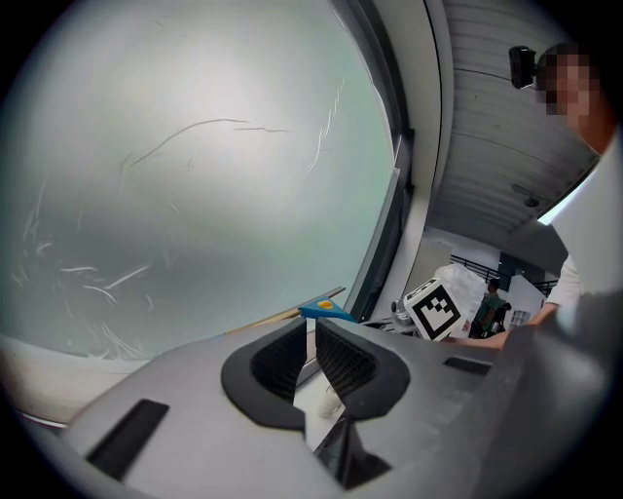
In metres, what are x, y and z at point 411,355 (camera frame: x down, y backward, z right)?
(0.048, -0.050, 0.046)

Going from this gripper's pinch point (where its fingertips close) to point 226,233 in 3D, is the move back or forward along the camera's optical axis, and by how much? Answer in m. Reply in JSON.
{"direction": "forward", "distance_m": 0.144}

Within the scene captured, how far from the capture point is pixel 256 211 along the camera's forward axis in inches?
11.40

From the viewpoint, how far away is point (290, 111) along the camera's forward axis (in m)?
0.26

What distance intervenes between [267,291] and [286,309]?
13.5 centimetres

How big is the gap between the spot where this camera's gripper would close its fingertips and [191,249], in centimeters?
23.6

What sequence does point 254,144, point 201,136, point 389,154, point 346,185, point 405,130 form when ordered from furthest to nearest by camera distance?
point 405,130 > point 389,154 > point 346,185 > point 254,144 > point 201,136

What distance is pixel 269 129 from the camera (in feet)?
0.80

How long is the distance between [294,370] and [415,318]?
158 millimetres

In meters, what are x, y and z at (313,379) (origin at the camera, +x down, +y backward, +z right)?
(0.804, -0.724, 0.032)

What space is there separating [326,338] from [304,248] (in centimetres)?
36.4

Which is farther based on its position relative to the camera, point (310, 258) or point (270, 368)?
point (310, 258)

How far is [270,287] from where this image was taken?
15.15 inches

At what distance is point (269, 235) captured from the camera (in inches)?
13.11

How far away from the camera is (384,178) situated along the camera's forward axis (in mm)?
896

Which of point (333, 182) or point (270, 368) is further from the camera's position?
point (333, 182)

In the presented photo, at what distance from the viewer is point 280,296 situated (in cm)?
43.0

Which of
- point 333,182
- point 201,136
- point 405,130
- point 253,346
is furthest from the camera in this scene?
point 405,130

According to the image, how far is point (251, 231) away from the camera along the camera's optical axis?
0.29m

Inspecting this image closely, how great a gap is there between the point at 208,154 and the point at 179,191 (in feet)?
0.24

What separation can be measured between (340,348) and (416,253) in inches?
81.22

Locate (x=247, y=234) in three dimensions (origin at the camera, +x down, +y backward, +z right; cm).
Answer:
(-2.8, -29.0, -12.5)

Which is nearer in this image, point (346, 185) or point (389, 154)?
point (346, 185)

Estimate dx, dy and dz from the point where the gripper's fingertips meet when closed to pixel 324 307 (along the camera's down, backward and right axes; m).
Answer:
(0.048, -0.131, 0.019)

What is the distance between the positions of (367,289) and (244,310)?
0.90 meters

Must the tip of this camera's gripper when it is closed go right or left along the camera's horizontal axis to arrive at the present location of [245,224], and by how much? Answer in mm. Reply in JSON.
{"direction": "left", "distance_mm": 134}

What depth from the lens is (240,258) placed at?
294 millimetres
